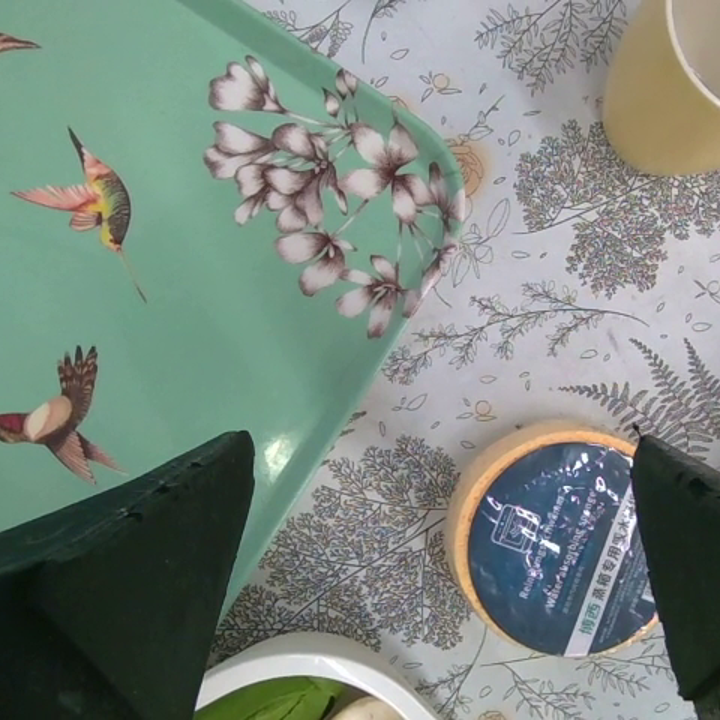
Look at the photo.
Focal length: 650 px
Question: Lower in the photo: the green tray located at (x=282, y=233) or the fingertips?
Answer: the fingertips

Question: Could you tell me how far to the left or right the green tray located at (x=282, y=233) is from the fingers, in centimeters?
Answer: left: 7.5 cm

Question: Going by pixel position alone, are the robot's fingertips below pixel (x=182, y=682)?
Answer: no

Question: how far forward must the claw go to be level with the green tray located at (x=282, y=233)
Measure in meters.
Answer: around 0.159 m

